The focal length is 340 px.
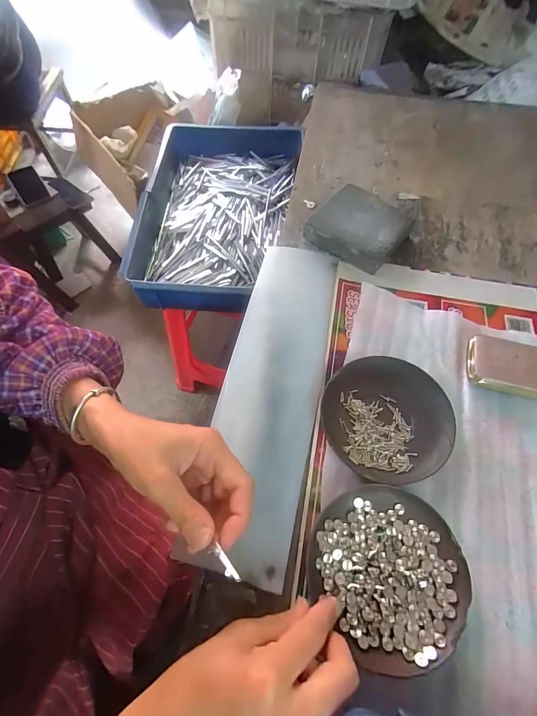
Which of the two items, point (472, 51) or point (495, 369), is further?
point (472, 51)

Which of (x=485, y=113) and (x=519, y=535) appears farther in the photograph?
(x=485, y=113)

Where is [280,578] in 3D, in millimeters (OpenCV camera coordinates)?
(9, 170, 262)

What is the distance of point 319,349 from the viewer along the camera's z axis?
0.35 metres

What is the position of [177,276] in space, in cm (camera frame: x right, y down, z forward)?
(-15.1, -13.6, 56.5)

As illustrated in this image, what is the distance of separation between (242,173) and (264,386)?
1.794ft

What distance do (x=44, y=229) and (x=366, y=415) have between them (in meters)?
1.13

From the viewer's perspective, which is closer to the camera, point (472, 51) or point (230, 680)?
point (230, 680)

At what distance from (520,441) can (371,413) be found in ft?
0.46

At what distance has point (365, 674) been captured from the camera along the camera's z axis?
8.81 inches

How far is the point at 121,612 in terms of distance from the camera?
0.28 meters

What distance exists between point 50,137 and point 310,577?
6.092 ft

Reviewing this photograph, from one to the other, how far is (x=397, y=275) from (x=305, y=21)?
38.22 inches

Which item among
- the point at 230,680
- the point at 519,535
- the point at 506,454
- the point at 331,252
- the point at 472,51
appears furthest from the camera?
the point at 472,51

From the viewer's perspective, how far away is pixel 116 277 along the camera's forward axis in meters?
1.18

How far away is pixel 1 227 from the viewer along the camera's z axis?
34.93 inches

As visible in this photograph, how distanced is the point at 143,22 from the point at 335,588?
210.4 centimetres

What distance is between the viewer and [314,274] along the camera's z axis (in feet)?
1.31

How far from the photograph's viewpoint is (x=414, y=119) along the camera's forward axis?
1.881 ft

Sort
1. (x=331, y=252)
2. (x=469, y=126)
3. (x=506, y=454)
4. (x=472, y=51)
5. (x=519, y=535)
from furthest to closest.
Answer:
(x=472, y=51), (x=469, y=126), (x=331, y=252), (x=506, y=454), (x=519, y=535)

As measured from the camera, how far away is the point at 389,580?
25.3 centimetres

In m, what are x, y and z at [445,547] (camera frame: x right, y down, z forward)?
(0.138, 0.148, 0.264)

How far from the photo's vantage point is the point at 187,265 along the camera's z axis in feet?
1.89
